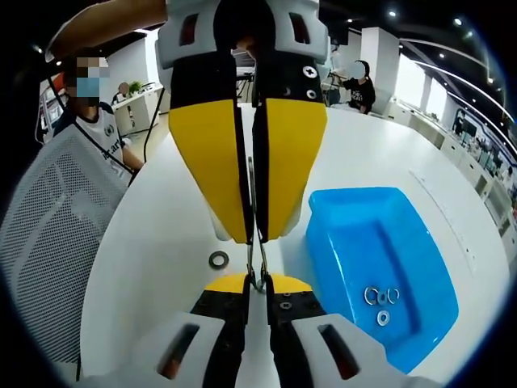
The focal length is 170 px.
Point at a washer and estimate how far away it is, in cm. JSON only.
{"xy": [219, 259], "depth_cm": 15.0}
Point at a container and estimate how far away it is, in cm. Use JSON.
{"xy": [404, 234], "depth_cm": 13.5}
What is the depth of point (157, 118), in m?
2.68
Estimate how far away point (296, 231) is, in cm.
17.5
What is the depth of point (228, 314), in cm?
6.2
